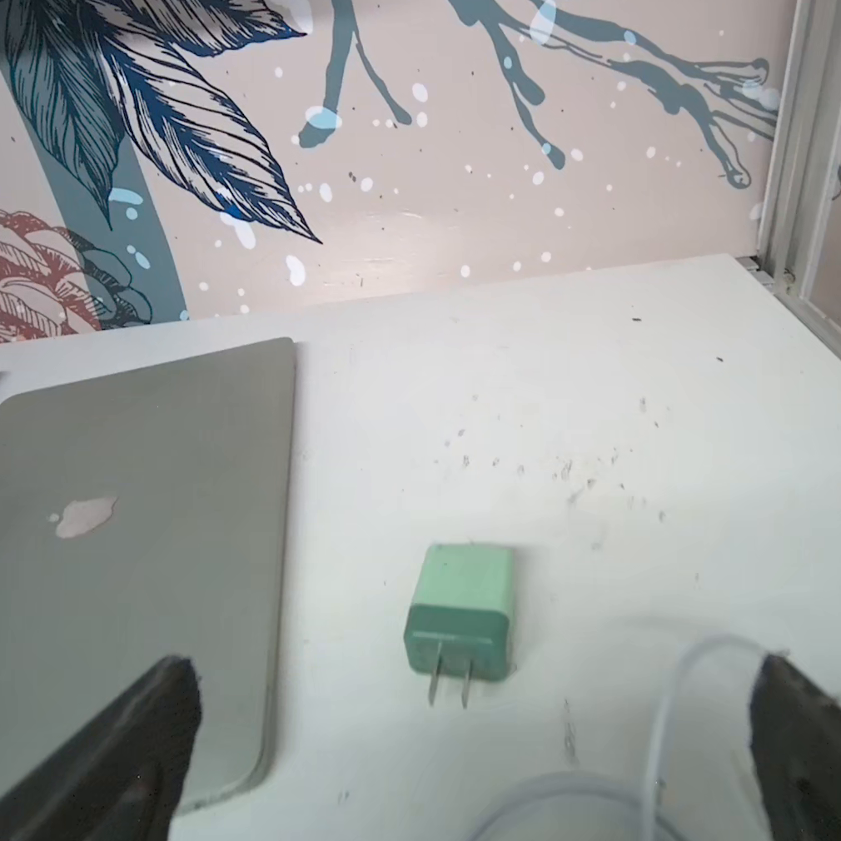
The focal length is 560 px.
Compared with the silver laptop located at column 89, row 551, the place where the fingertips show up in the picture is lower.
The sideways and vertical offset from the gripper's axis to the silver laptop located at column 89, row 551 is 7.5 in to the left and 4.6 in down.
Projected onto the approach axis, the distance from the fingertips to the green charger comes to 3.8 in.
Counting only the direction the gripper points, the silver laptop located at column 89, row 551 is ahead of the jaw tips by 5.9 in.
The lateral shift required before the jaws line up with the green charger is 0.1 in to the left.
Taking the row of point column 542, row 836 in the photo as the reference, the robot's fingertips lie above it.
